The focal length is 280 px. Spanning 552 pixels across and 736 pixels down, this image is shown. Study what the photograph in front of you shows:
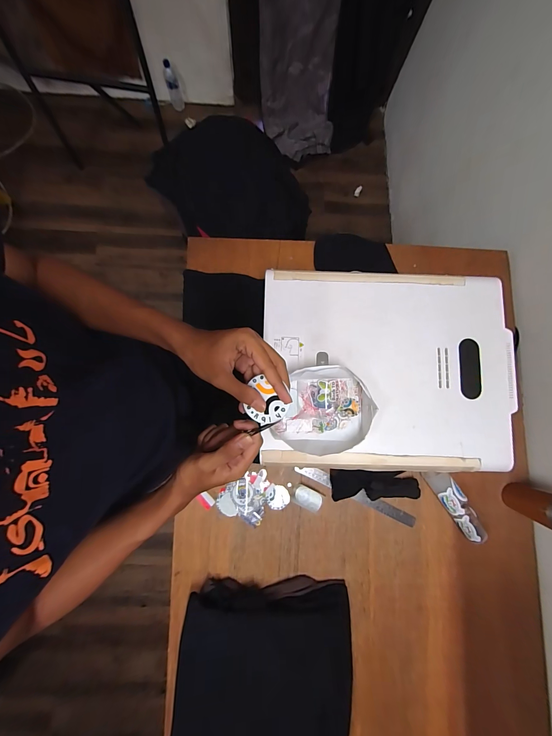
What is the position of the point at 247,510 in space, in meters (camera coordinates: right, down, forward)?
(-0.068, 0.342, 0.684)

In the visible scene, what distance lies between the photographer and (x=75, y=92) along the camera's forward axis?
5.090ft

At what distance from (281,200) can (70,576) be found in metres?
1.092

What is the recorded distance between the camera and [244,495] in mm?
690

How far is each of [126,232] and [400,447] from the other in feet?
5.705

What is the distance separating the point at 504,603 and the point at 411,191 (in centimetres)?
179.5

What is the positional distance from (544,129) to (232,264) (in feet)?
4.965

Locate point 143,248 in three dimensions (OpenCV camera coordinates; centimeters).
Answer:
(-73.1, -66.1, 157.1)

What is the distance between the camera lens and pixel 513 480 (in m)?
0.747

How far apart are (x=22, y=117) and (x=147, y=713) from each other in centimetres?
303.8

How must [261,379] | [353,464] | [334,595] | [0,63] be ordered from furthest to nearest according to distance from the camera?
[0,63]
[334,595]
[353,464]
[261,379]

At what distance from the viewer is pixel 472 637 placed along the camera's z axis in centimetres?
68.5

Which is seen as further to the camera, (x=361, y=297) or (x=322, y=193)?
(x=322, y=193)

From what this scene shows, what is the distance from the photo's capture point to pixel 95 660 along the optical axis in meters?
1.303

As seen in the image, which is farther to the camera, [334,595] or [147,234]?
[147,234]

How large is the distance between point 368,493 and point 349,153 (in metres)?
1.910

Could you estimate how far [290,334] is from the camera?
57.9cm

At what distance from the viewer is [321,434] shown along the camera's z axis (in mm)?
555

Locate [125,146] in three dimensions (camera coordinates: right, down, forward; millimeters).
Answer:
(-835, -1227, 1579)

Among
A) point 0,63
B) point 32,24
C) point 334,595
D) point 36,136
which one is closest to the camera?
point 334,595

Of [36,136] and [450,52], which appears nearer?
[450,52]

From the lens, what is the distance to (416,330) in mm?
586

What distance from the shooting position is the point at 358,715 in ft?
2.119
